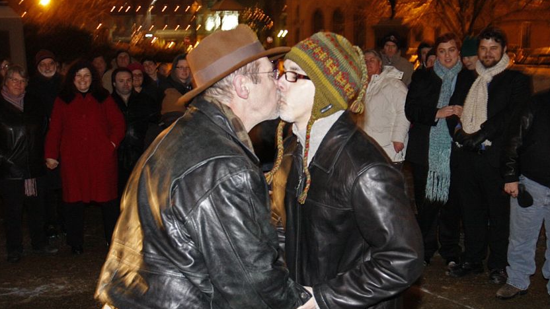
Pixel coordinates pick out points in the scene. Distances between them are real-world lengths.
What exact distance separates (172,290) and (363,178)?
87cm

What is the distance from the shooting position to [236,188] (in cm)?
219

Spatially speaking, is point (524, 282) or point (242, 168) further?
point (524, 282)

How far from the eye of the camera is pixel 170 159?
89.4 inches

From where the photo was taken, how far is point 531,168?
223 inches

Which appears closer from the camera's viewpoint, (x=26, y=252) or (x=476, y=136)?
(x=476, y=136)

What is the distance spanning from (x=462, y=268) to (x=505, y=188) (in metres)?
1.13

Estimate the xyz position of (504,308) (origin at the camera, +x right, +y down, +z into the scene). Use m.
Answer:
(2.03, 1.36, 5.68)

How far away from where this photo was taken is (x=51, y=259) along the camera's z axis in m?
7.21

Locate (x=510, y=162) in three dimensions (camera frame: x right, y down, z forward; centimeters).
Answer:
(210, 7, 573)

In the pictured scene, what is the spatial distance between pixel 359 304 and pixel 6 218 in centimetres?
555

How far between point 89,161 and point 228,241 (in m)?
5.18

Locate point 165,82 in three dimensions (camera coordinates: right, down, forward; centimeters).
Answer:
(-154, -102, 912)

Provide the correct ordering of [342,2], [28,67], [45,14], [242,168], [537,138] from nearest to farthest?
1. [242,168]
2. [537,138]
3. [28,67]
4. [45,14]
5. [342,2]

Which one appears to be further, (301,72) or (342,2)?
(342,2)

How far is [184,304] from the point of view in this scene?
2.26 meters

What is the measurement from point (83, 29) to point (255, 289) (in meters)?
27.7

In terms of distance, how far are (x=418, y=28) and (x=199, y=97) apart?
134 feet

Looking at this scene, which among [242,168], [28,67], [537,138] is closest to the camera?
[242,168]

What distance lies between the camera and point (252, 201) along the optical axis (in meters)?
2.22

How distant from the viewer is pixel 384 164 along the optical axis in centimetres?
264

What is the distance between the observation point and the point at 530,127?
5.60m

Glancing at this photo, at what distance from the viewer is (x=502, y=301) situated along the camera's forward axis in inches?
229
